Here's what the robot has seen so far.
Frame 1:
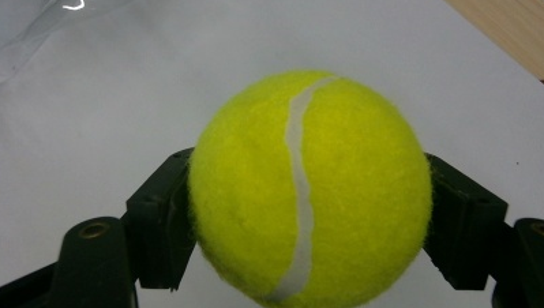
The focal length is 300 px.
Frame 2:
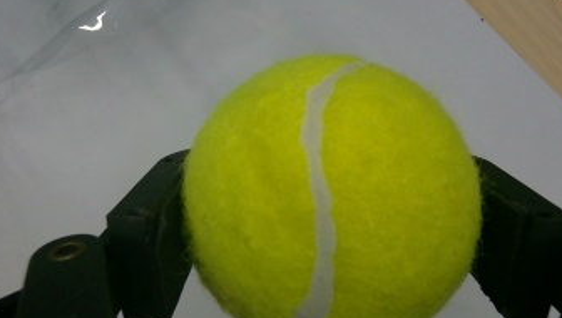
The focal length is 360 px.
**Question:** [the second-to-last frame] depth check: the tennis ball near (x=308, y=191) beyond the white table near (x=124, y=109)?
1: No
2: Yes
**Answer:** 1

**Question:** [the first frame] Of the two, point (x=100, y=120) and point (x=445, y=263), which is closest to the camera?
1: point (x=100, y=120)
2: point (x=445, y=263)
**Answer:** 2

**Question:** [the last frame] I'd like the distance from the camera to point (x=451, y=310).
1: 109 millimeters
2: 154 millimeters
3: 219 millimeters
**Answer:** 3

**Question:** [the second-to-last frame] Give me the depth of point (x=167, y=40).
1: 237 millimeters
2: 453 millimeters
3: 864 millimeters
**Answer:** 1

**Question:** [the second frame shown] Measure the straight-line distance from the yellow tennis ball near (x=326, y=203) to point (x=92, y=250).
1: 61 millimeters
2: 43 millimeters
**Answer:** 2

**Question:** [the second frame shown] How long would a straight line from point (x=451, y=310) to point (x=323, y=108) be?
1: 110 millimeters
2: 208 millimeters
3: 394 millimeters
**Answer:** 2

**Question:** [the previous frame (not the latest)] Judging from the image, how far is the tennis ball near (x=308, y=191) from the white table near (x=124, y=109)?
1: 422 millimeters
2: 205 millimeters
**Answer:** 2

